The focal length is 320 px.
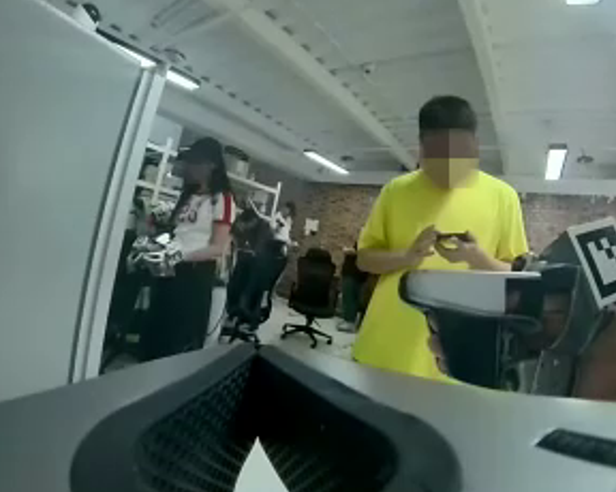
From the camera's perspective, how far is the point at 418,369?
103.4 centimetres

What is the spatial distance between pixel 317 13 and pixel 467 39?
3.943 ft

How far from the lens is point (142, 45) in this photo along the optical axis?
108.45 inches

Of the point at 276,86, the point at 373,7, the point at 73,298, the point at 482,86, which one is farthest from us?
the point at 276,86

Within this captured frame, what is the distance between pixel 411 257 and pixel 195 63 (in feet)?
10.856

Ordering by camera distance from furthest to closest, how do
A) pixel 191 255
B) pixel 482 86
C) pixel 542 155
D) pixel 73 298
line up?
1. pixel 542 155
2. pixel 482 86
3. pixel 191 255
4. pixel 73 298

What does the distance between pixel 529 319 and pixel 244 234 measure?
3664 millimetres

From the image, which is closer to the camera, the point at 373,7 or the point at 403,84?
the point at 373,7

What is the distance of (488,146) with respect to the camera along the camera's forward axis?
381.0cm

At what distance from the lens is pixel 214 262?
5.744ft

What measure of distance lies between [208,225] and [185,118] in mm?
2841

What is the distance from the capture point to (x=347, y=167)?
4.895 meters

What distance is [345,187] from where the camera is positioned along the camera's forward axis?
202.85 inches

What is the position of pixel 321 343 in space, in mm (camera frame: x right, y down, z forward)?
(178, 1181, 3963)

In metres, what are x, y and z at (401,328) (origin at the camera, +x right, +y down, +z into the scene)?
(0.299, 0.268, 1.050)

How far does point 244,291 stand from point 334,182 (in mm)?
2815

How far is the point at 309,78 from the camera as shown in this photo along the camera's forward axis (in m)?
2.804

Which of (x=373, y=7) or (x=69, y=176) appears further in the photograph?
(x=373, y=7)

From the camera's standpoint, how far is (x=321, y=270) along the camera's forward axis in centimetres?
426.3

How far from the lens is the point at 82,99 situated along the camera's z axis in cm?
43.6

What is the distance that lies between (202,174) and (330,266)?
9.348 ft

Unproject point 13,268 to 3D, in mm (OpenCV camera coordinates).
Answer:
(-468, 59, 404)

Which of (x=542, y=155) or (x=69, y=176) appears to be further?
(x=542, y=155)
